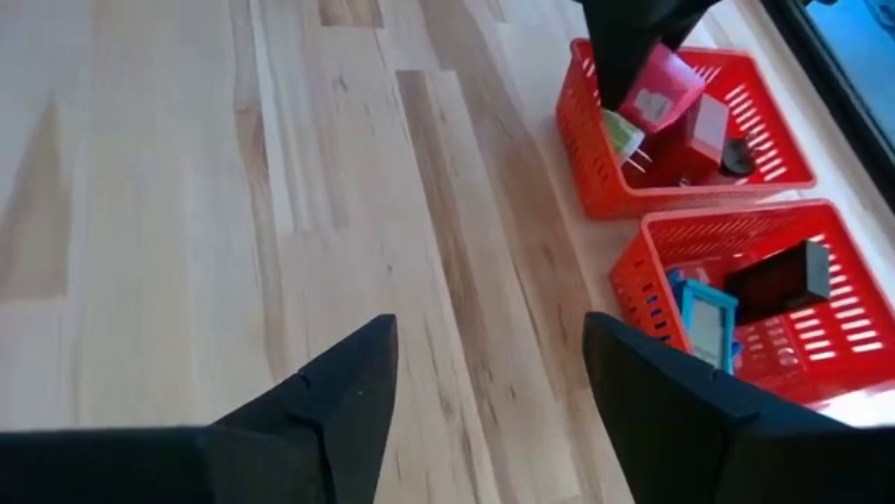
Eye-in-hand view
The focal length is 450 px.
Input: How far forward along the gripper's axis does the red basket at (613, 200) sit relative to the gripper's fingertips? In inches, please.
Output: 6.4
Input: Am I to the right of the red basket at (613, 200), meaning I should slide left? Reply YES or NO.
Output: NO
